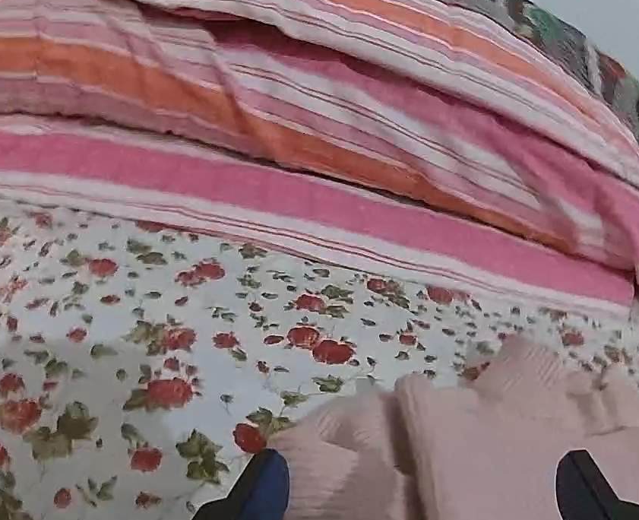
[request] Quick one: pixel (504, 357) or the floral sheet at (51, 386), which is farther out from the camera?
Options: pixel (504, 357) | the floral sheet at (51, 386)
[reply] pixel (504, 357)
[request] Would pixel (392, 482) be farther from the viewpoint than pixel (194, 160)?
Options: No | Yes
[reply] No
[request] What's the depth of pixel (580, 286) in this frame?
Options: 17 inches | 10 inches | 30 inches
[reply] 17 inches
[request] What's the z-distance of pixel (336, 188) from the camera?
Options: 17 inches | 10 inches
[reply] 17 inches
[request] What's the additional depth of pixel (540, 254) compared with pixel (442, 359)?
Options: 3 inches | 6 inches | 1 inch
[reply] 6 inches
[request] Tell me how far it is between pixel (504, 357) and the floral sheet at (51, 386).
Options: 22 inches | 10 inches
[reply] 10 inches
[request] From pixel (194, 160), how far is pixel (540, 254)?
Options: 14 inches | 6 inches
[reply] 14 inches
